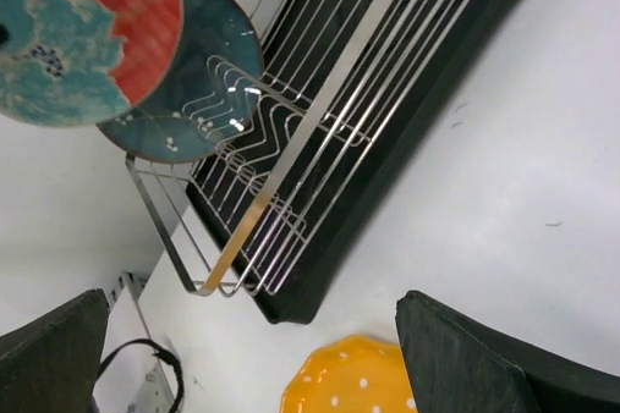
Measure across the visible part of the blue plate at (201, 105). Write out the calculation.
Actual size ≈ 20.6 cm
Edges: (153, 161), (236, 4)
Size in the image = √((236 - 153)² + (161 - 4)²) = 178 px
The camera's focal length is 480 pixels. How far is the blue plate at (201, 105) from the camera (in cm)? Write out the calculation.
Depth = focal length · actual size / size in the image = 480 · 20.6 / 178 = 55.6 cm
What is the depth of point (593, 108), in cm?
33.5
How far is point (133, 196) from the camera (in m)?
0.835
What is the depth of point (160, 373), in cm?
67.6
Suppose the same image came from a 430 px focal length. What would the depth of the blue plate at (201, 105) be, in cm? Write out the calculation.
Depth = focal length · actual size / size in the image = 430 · 20.6 / 178 = 49.8 cm
